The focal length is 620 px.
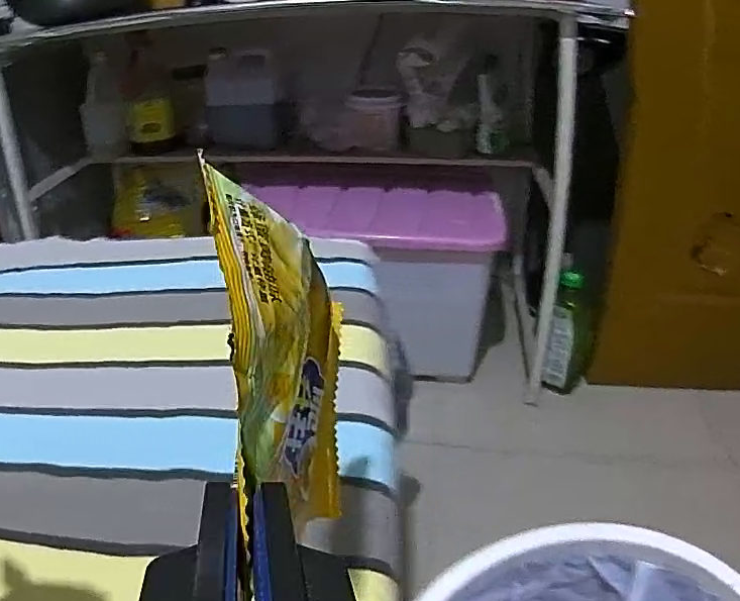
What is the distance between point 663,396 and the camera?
118.7 cm

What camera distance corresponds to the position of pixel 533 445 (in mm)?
1070

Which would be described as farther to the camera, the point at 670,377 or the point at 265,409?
the point at 670,377

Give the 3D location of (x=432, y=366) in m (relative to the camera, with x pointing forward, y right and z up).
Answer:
(1.204, 0.123, -0.125)

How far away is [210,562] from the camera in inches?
3.49

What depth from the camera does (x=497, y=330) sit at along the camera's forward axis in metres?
1.39

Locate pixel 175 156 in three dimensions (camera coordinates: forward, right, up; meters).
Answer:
(1.279, -0.412, 0.319)

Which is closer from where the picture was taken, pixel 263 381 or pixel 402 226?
pixel 263 381

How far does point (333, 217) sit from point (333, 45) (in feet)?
1.48

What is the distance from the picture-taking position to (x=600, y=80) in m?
1.16

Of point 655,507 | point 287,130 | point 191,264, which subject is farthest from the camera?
point 287,130

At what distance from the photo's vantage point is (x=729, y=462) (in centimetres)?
102.0

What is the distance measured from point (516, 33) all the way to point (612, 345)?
66.1 cm

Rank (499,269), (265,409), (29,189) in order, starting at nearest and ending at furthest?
(265,409), (29,189), (499,269)

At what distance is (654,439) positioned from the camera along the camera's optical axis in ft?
3.54

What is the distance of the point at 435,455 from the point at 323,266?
63.1cm

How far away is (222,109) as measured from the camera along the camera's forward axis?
1.24m

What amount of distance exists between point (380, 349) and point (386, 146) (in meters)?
0.90

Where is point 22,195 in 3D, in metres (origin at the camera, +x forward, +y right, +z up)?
(1.067, -0.666, 0.218)

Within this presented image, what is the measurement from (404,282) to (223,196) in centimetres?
97.0

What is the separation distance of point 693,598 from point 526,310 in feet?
3.47

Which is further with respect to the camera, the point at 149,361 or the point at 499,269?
the point at 499,269

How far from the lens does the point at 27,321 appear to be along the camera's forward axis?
0.43 metres
